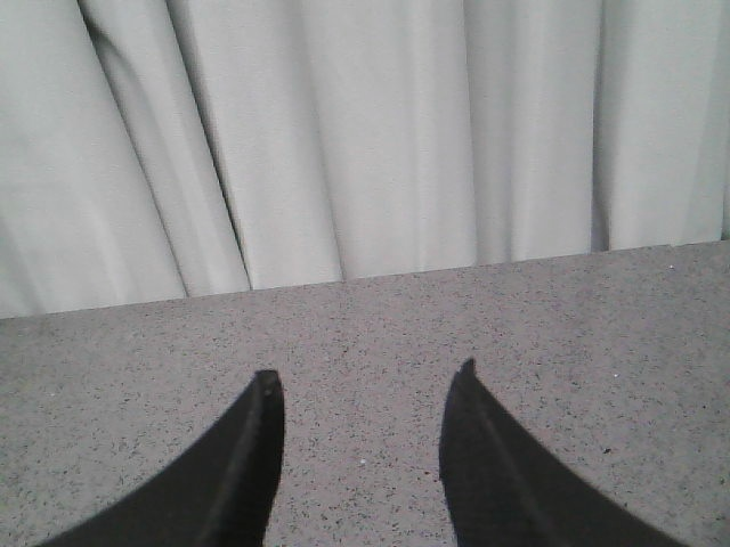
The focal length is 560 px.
1. Work out how far the point at (219, 27) is from the camera's viewpoint. I need it in centimeters.
50.2 centimetres.
2. Need depth of the point at (275, 530) from the camera. I need it in centimeters.
38.6 centimetres.
3. I need to know which is nearer the camera, the point at (340, 279) or the point at (472, 501).
The point at (472, 501).
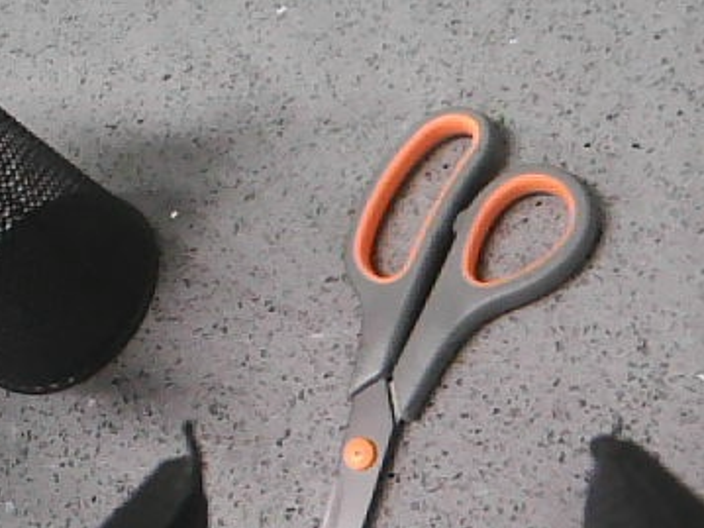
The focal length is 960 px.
4. Work out how far the point at (163, 67) is from the camera's viewpoint. I need it in centimeters.
40.2 centimetres.
5. Need depth of the point at (591, 316) from the camera. I need it in centimeters.
28.9 centimetres.
6. I need to know which is nearer the camera, the point at (620, 493) or the point at (677, 2).
The point at (620, 493).
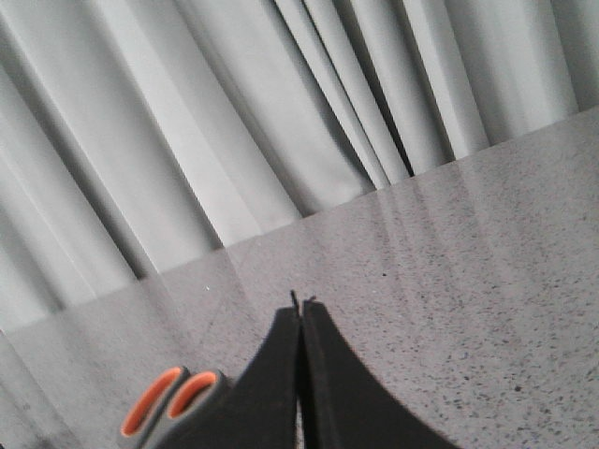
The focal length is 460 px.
7. Work out how far the point at (187, 213) is from the camera's viewpoint. I need it in centimeters.
71.0 centimetres.
8. Need depth of the point at (74, 131) from the camera. I need it in centimeters.
66.1 centimetres.
9. I need to know which is nearer the camera, the point at (18, 88) or the point at (572, 375).
The point at (572, 375).
